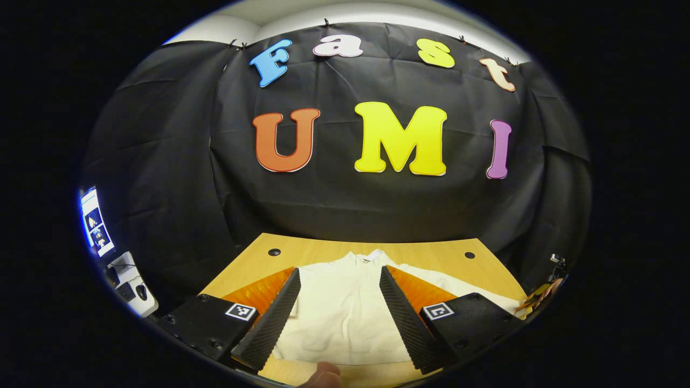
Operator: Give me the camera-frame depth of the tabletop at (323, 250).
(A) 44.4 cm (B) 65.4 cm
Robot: (B)
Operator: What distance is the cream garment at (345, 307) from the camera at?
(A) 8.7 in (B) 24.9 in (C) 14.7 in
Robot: (C)
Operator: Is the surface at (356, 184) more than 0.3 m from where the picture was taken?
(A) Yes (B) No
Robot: (A)
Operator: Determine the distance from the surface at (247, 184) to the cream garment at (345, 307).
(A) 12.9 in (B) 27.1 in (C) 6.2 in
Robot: (B)
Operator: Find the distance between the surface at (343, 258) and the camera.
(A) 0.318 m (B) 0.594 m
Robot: (B)
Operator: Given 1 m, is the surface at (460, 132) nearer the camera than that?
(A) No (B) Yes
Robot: (B)
